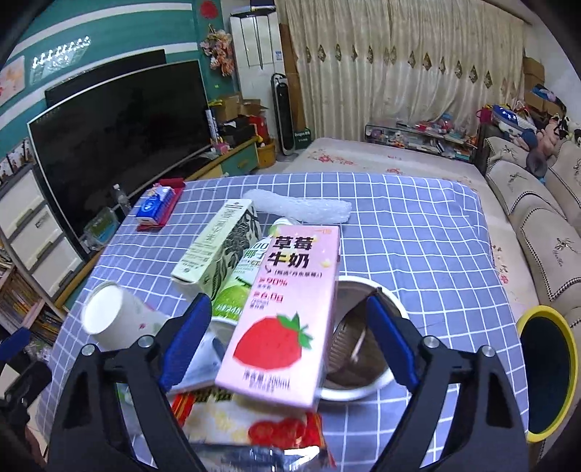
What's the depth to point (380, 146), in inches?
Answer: 79.1 in.
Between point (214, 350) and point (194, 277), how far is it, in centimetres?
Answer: 5.7 cm.
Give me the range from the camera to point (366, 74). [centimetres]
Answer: 191.3 cm.
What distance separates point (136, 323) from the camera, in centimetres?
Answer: 13.9 cm.
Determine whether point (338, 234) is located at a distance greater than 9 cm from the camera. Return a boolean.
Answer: True
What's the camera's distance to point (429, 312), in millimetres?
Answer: 182 mm.
